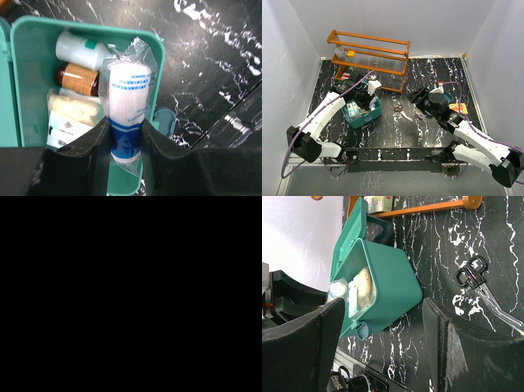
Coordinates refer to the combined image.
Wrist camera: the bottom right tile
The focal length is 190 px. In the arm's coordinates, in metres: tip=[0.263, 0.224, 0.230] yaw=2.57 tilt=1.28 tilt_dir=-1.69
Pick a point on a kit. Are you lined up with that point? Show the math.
Kit: at (388, 283)
Spot straight below the gripper: (503, 304)
Gap right in the picture ≈ -0.160 m
Gap up in the picture ≈ 0.042 m
Picture right, in the arm's axes = (cos(yaw), sin(yaw)) = (cos(2.57), sin(2.57)) = (-0.841, 0.541)
Picture up, in the arm's axes = (-sin(yaw), cos(yaw)) = (-0.541, -0.841)
Move = gap right × picture right + gap up × picture up = -0.160 × (-0.841, 0.541) + 0.042 × (-0.541, -0.841) = (0.112, -0.122) m
Target = tip + move = (0.263, 0.224) + (0.112, -0.122) = (0.375, 0.102) m
Distance to move = √(0.112² + (-0.122)²) = 0.166 m
Lined up (within 0.02 m)? 0.166 ≥ 0.02, so no
